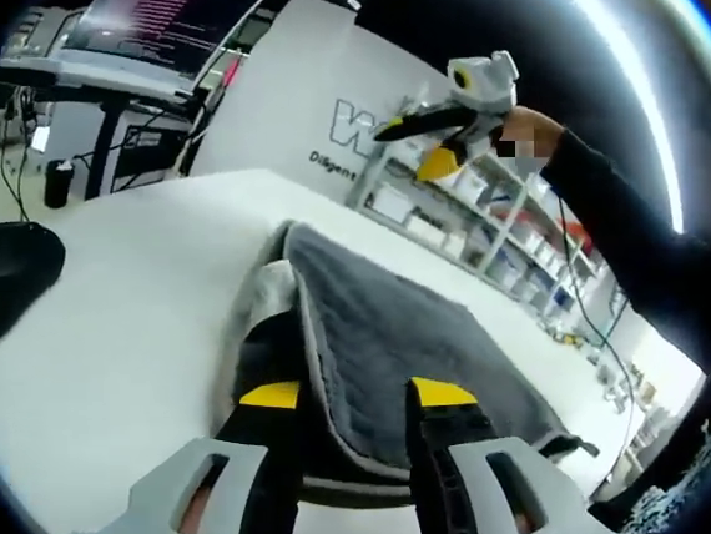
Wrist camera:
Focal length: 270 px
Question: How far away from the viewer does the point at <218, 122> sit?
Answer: 2.16 meters

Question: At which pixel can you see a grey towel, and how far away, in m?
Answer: <387, 328>, 0.24 meters

